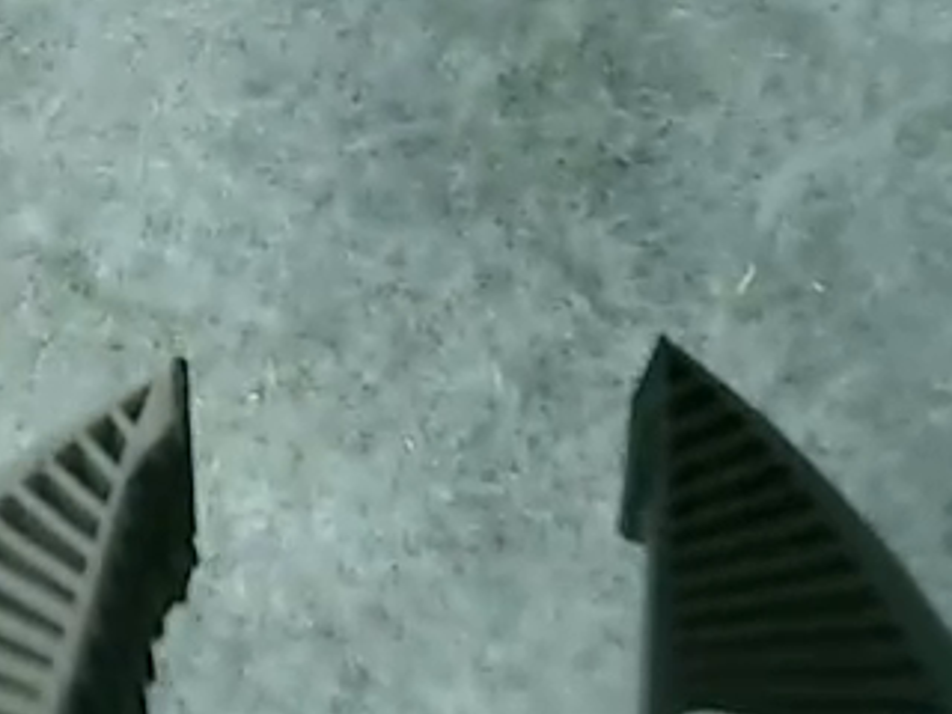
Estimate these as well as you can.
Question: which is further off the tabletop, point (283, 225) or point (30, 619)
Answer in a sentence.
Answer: It's point (30, 619).

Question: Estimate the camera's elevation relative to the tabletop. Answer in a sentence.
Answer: The camera is at 20.5 cm.

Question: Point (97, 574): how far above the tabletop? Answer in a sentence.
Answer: Its height is 12.0 cm.

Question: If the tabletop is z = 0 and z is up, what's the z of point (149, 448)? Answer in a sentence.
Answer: Its height is 10.7 cm.

